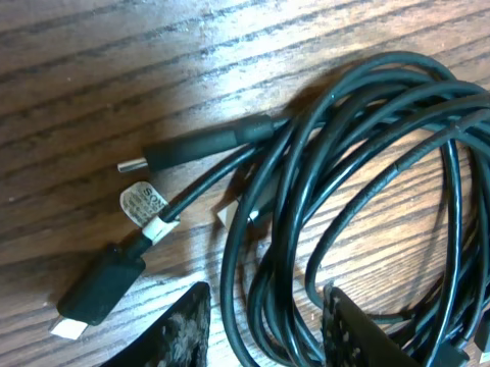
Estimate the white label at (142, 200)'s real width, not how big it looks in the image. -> Probably around 1.0 cm.
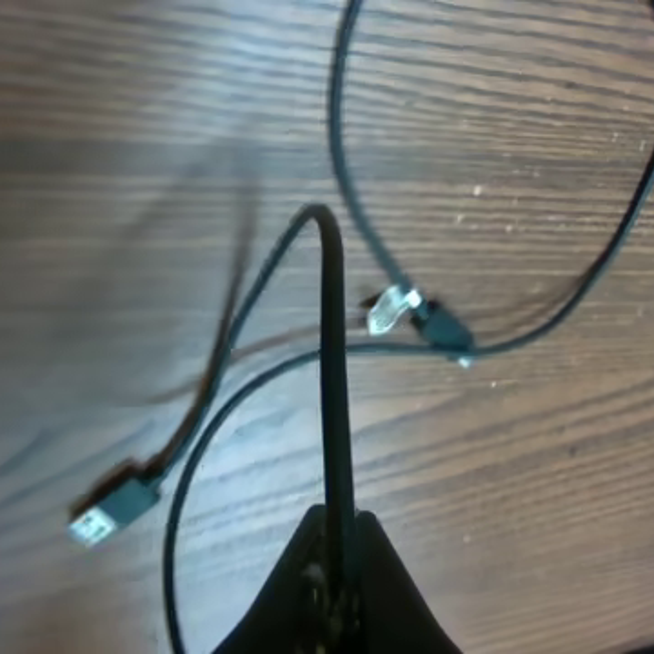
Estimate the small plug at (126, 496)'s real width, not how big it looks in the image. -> Probably around 1.7 cm.
